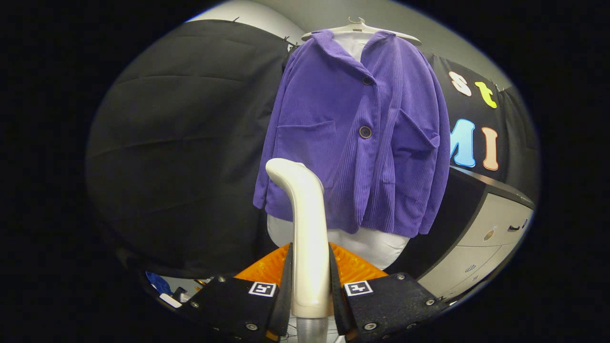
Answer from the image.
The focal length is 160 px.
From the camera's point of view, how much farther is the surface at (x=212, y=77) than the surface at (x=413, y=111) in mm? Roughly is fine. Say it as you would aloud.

Two hundred eighty-one millimetres.

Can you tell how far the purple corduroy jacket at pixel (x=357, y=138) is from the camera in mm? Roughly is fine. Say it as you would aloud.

Two hundred twenty-eight millimetres.

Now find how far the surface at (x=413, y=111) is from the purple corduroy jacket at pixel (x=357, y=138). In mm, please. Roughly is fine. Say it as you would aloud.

One hundred twenty-one millimetres.

